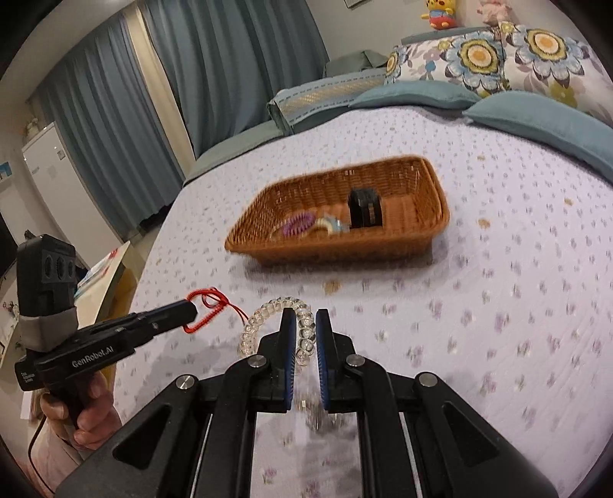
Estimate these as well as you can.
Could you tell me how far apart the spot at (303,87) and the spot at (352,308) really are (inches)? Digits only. 48.0
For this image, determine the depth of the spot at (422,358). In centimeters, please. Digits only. 16.8
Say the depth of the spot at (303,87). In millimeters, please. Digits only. 1014
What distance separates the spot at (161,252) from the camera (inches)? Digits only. 19.9
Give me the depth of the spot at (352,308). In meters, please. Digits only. 0.239
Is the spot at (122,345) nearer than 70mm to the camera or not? no
